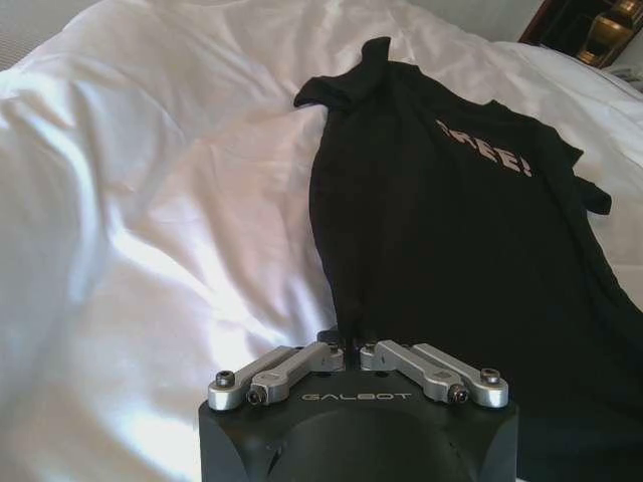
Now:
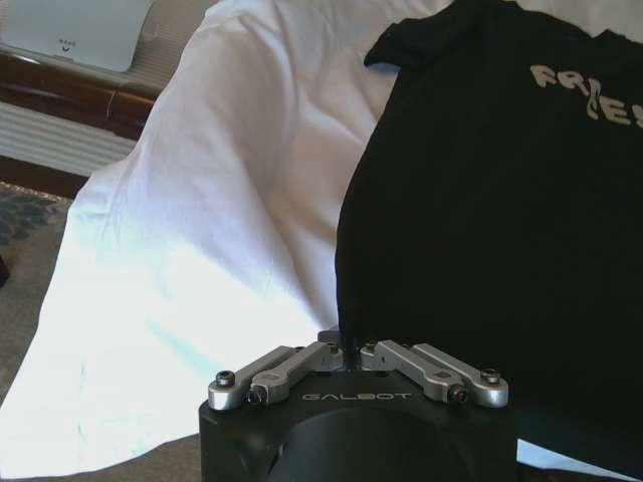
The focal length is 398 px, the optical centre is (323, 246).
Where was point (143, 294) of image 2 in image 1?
out of view
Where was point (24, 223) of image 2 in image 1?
out of view
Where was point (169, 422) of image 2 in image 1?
out of view
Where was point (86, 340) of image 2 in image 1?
out of view
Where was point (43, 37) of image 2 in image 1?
out of view
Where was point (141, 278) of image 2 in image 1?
out of view
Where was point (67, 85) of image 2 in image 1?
out of view
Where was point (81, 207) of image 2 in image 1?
out of view
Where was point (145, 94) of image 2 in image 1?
out of view
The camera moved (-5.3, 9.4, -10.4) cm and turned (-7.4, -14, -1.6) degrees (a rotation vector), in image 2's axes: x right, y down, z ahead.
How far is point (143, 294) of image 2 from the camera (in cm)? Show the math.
Same point in image 1: out of view, so can't triangulate
Estimated depth ≈ 25.7 cm
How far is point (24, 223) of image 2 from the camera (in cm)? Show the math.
Same point in image 1: out of view, so can't triangulate
Estimated depth ≈ 94.4 cm
